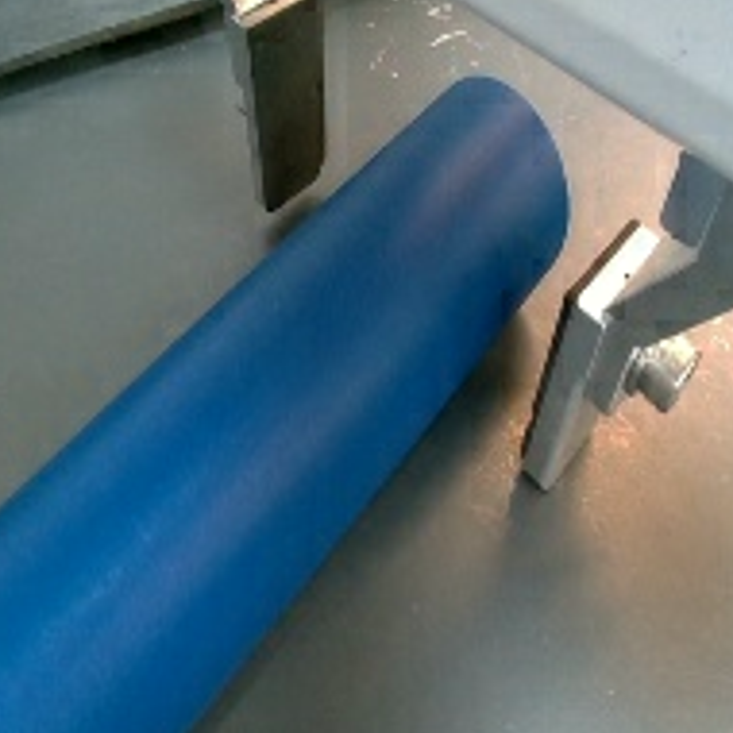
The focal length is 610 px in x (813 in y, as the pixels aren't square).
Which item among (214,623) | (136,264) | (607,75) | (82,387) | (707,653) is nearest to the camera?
(607,75)

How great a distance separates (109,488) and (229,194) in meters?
0.11

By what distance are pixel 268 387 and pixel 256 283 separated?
0.71 inches

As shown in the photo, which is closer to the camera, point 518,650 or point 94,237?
point 518,650

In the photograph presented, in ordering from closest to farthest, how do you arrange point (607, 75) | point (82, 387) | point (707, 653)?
1. point (607, 75)
2. point (707, 653)
3. point (82, 387)

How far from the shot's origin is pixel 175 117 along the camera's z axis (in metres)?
0.20

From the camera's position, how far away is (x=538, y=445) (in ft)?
0.41

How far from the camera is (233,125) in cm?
19.9

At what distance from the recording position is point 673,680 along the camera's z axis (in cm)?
10.8

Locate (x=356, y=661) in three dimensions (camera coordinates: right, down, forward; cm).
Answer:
(-0.2, 4.2, 11.1)

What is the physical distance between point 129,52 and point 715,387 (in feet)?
0.68

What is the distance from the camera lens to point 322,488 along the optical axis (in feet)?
0.32

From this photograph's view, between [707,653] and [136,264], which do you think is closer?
[707,653]

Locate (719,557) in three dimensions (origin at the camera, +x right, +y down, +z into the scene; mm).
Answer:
(71, 29, 120)

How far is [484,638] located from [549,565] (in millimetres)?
18

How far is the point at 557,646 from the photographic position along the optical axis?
0.11 metres

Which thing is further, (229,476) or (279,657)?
(279,657)

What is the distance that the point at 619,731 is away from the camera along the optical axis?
0.10m

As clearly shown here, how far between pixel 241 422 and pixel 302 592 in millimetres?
38

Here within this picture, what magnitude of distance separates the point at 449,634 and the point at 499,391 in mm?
47

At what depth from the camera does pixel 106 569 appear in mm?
82

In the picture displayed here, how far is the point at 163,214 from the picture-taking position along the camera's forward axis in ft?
0.58

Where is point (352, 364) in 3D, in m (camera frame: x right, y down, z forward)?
(-0.002, 0.000, 0.101)
